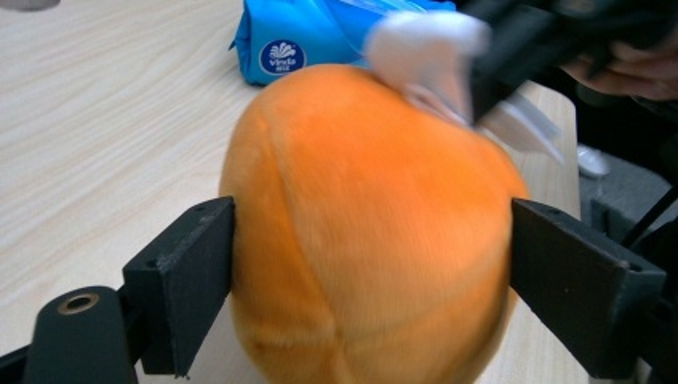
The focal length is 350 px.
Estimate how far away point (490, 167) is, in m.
0.096
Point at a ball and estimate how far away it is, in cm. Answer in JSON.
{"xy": [368, 232], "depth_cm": 8.4}
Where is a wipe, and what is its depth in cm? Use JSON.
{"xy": [424, 47], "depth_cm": 9.0}
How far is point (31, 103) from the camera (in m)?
0.236
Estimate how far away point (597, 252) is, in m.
0.066
